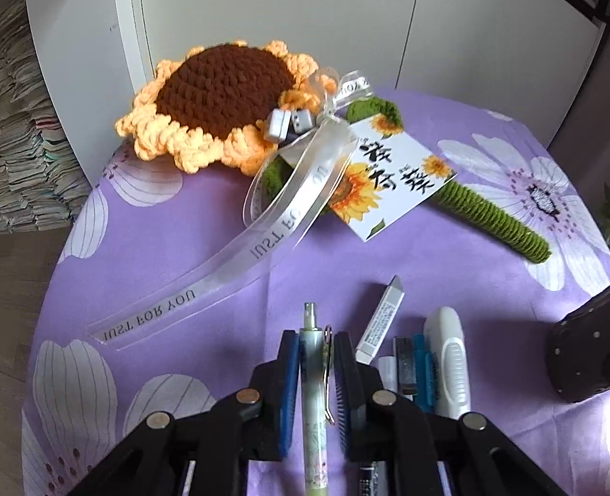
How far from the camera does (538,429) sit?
0.119 m

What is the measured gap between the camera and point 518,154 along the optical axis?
301 millimetres

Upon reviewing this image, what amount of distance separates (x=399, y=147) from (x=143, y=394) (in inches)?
9.71

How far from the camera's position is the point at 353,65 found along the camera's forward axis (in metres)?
0.511

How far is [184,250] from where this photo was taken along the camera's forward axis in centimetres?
19.2

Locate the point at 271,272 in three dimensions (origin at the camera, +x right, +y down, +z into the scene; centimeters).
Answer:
(-2.1, 1.5, 18.3)

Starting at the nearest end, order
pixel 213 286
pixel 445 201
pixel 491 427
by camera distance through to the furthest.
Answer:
pixel 491 427
pixel 213 286
pixel 445 201

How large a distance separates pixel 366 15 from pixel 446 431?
0.610 m

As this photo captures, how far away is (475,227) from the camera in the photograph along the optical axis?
0.710 feet

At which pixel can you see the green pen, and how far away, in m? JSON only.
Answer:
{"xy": [317, 414], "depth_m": 0.109}

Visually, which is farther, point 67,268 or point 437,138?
point 437,138

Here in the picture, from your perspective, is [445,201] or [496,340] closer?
[496,340]

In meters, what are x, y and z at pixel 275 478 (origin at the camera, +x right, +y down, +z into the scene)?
(-0.016, 0.113, 0.113)

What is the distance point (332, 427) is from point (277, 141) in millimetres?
199

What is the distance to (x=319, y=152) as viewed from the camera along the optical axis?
16.9 centimetres

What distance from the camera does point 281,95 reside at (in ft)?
0.738

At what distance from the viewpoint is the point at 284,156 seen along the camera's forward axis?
0.619 ft

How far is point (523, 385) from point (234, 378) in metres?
0.184
